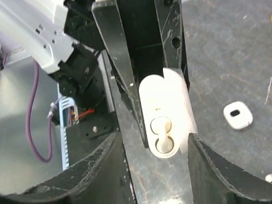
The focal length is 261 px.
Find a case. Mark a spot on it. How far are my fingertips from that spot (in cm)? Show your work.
Where the fingertips would meet: pixel (155, 139), depth ~ 14.9 cm
Case: pixel (166, 99), depth ~ 20.3 cm
Forward = object depth - fingertip depth = 20.3 - 14.9 = 5.4 cm
Right of the fingertips ~ 0.8 cm
Down from the fingertips ~ -2.3 cm
Total distance = sqrt(forward**2 + right**2 + down**2) = sqrt(5.4**2 + 0.8**2 + (-2.3)**2) = 5.9 cm
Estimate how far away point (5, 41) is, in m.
0.748
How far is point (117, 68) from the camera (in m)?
0.219
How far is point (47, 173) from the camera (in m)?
0.522
